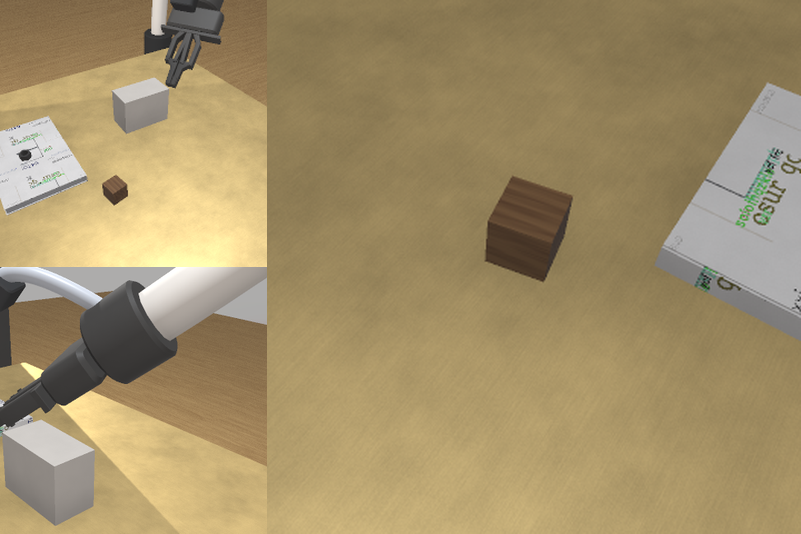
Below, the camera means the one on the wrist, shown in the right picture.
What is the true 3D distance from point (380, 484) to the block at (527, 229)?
11.6 cm

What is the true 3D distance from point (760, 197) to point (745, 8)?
18.1 cm

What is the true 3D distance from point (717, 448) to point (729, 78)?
22.8 cm

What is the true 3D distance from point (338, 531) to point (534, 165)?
19.5 cm

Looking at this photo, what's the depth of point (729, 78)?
39.7 cm

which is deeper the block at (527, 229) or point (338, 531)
The block at (527, 229)

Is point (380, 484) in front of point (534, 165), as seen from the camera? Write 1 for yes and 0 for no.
1

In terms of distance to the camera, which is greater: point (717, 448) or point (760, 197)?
Point (760, 197)

